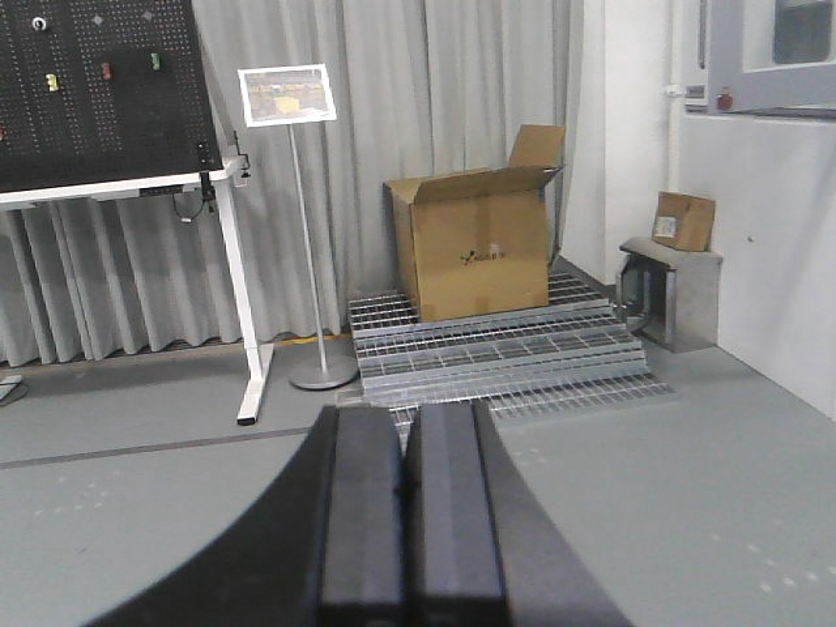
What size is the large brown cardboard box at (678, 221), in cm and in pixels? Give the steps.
Real size ≈ 20.3 cm
Edge pixels: (656, 217), (711, 227)
Size in the image = √((711 - 656)² + (227 - 217)²) = 56 px
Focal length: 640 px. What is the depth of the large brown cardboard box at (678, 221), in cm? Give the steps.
Depth = focal length × real size / size in the image = 640 × 20.3 / 56 = 232.0 cm
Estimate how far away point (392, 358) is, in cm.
222.1
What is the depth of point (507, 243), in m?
2.313
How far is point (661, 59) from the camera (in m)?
2.648
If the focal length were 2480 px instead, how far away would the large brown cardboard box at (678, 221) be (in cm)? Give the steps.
Depth = focal length × real size / size in the image = 2480 × 20.3 / 56 = 899.0 cm
